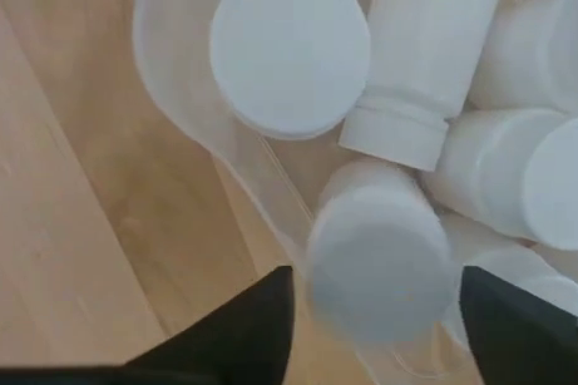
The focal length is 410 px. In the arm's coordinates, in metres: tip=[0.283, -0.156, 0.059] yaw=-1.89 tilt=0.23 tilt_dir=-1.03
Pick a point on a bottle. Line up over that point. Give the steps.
Bottle: at (429, 33)
Spot straight below the gripper: (372, 295)
Offset right in the picture ≈ 0.024 m
Offset up in the picture ≈ 0.074 m
Picture right, in the arm's axes = (cos(yaw), sin(yaw)) = (cos(-1.89), sin(-1.89)) = (-0.314, -0.949)
Picture up, in the arm's axes = (-sin(yaw), cos(yaw)) = (0.949, -0.314)
Move = offset right * picture right + offset up * picture up = 0.024 * (-0.314, -0.949) + 0.074 * (0.949, -0.314) = (0.063, -0.046) m
Target = tip + move = (0.283, -0.156) + (0.063, -0.046) = (0.346, -0.202) m
Length of the move = sqrt(0.063^2 + (-0.046)^2) = 0.078 m
Lined up before moving (within 0.02 m)? 0.078 >= 0.02, so no
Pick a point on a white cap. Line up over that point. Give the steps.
White cap: at (290, 44)
Spot straight below the gripper: (372, 295)
Offset right in the picture ≈ -0.021 m
Offset up in the picture ≈ 0.061 m
Picture right, in the arm's axes = (cos(yaw), sin(yaw)) = (cos(-1.89), sin(-1.89)) = (-0.314, -0.949)
Picture up, in the arm's axes = (-sin(yaw), cos(yaw)) = (0.949, -0.314)
Move = offset right * picture right + offset up * picture up = -0.021 * (-0.314, -0.949) + 0.061 * (0.949, -0.314) = (0.064, 0.001) m
Target = tip + move = (0.283, -0.156) + (0.064, 0.001) = (0.347, -0.155) m
Length of the move = sqrt(0.064^2 + 0.001^2) = 0.064 m
Lined up before moving (within 0.02 m)? 0.064 >= 0.02, so no
